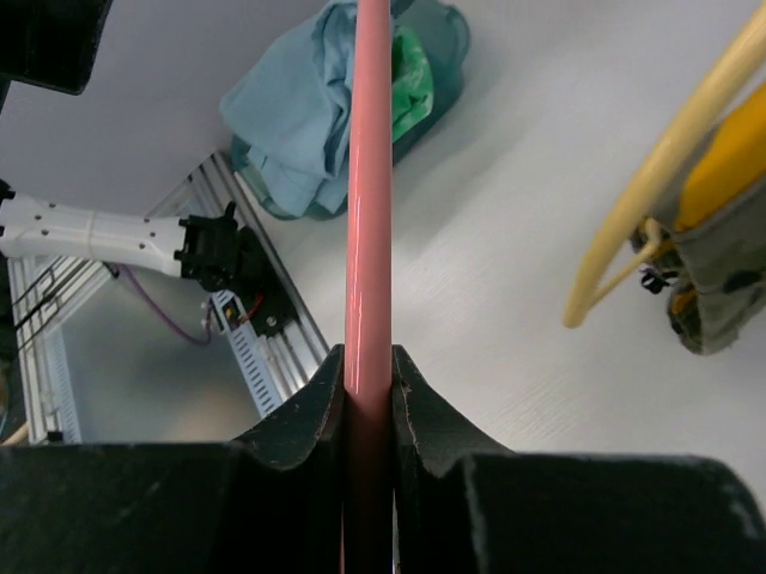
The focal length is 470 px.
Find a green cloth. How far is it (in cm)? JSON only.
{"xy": [409, 96], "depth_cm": 54.3}
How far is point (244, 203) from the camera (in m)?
0.791
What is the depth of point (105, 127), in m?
0.736
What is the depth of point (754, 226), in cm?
19.8
